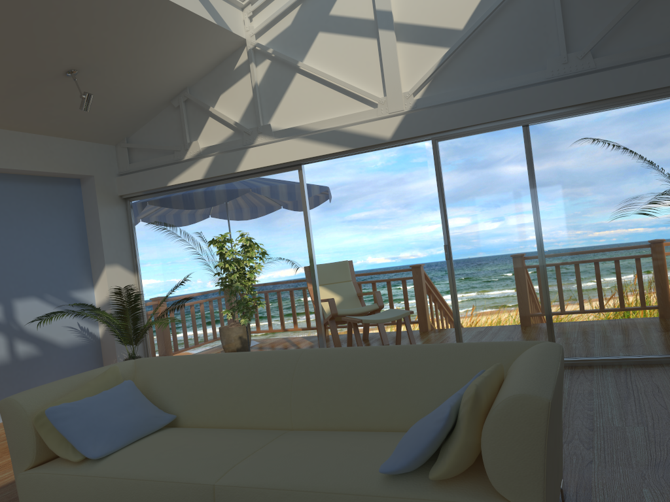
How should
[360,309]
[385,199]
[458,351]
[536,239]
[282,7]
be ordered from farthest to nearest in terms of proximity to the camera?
1. [385,199]
2. [360,309]
3. [282,7]
4. [536,239]
5. [458,351]

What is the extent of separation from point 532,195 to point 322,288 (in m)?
3.06

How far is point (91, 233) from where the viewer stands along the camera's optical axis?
6073 millimetres

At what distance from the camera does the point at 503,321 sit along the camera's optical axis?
15.6ft

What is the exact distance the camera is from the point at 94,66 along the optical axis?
491cm

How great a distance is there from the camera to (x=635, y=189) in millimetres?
4313

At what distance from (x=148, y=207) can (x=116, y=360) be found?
5.41ft

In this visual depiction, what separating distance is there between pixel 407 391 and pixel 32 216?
4498 millimetres

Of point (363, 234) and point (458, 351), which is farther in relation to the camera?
point (363, 234)

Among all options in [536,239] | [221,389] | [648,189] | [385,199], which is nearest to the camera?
[221,389]

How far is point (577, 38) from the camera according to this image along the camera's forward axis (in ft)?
14.6

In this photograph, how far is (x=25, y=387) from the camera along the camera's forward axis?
5272 millimetres

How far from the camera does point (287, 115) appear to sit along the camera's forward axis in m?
5.50

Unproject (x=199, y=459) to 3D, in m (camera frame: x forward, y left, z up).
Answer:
(2.37, 0.55, -0.85)

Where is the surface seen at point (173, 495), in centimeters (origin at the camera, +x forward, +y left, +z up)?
(222, 62, -94)

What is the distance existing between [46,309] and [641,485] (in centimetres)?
513

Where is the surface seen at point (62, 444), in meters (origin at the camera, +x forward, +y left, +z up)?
(2.58, 1.21, -0.86)

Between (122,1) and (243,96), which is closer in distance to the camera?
(122,1)

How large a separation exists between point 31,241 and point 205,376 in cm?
340

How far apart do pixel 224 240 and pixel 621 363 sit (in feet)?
10.6

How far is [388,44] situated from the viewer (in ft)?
16.4

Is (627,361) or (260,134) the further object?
(260,134)

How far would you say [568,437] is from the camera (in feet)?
10.1
